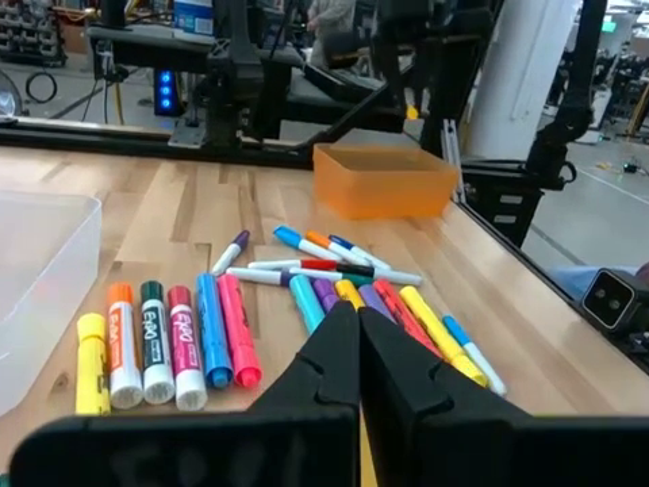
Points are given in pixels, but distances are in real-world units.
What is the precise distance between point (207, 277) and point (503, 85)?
3.69 meters

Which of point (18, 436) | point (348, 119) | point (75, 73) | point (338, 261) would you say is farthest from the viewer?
point (75, 73)

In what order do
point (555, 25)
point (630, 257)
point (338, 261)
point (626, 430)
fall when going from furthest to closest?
point (555, 25)
point (630, 257)
point (338, 261)
point (626, 430)

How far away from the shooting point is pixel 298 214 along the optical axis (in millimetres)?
583

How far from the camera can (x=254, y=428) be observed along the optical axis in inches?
1.38

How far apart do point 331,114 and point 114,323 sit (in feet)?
2.89

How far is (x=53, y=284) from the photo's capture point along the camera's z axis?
0.28 m

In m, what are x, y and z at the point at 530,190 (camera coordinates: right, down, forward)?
(0.408, -0.106, 0.867)

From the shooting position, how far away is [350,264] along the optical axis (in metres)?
0.45

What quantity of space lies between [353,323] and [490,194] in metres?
0.83

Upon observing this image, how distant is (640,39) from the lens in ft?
13.31

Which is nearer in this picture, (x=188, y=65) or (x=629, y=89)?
(x=188, y=65)

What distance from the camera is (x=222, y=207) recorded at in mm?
573

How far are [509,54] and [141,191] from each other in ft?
11.62

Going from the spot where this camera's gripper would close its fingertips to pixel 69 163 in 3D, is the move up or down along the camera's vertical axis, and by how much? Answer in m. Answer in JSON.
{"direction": "up", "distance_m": 0.139}

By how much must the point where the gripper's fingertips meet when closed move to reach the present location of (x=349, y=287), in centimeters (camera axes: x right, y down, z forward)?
(1.3, 2.0, 28.6)

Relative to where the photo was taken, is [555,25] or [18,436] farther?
[555,25]

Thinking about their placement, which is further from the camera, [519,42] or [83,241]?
[519,42]

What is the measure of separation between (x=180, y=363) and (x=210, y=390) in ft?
0.09

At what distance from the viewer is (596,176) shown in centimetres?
404.9

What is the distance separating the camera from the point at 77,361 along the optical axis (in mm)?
296

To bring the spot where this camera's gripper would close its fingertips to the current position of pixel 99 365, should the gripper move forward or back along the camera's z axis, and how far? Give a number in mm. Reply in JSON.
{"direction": "forward", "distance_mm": 168}

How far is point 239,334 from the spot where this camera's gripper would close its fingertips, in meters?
0.22

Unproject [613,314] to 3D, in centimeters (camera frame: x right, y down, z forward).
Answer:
(26.9, 6.6, 40.5)

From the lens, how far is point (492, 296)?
0.46 m

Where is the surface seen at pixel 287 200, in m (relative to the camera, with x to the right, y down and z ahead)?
(-0.053, -0.060, 0.623)

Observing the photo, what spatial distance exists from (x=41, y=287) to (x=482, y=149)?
152.30 inches
